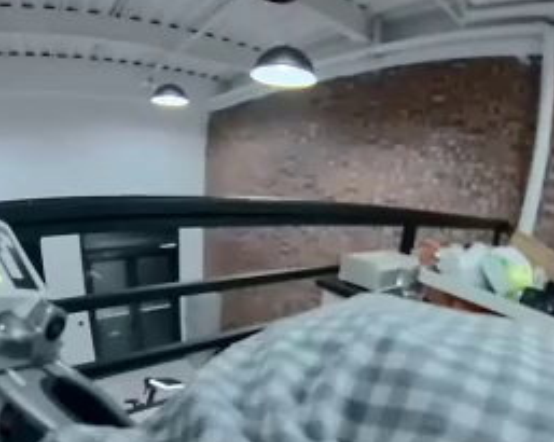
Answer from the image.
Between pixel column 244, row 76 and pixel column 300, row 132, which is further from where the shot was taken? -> pixel column 244, row 76
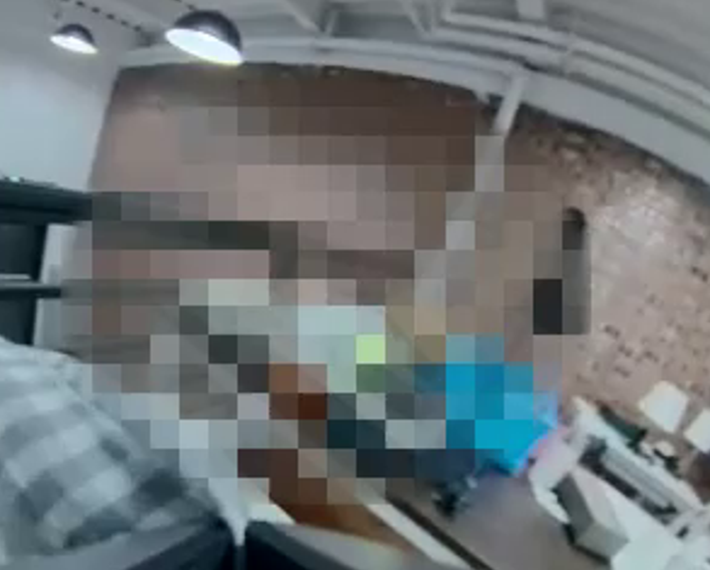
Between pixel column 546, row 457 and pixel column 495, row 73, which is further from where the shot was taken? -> pixel column 495, row 73
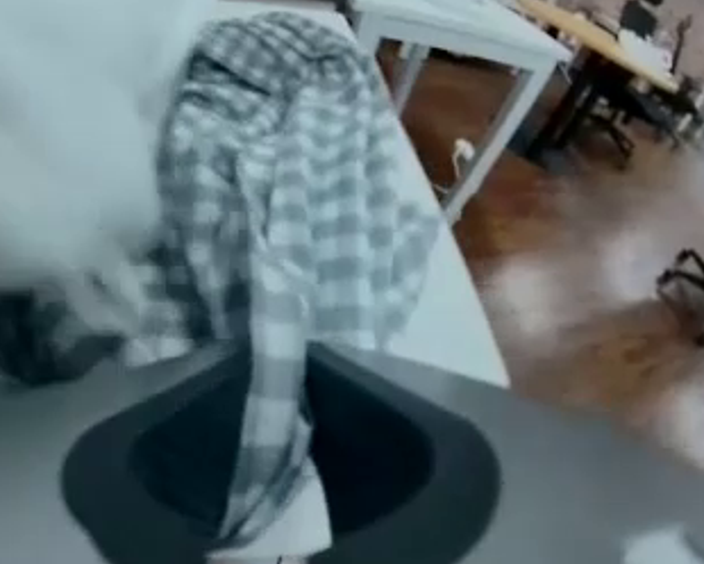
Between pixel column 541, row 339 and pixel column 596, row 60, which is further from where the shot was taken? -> pixel column 596, row 60
